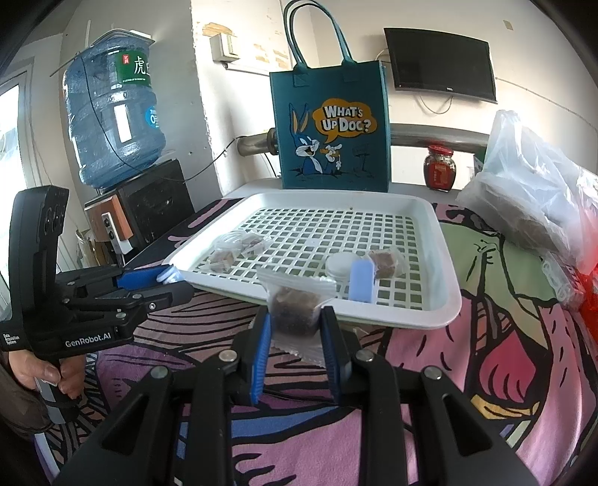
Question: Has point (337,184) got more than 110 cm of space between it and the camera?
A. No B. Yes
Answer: A

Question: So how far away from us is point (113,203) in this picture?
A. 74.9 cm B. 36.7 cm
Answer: B

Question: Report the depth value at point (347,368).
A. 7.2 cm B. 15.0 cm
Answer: A

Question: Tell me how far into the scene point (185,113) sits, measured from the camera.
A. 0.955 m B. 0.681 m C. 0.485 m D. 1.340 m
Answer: C

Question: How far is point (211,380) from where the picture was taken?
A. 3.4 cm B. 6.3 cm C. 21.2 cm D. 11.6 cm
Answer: B

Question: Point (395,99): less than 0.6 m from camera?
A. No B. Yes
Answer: A

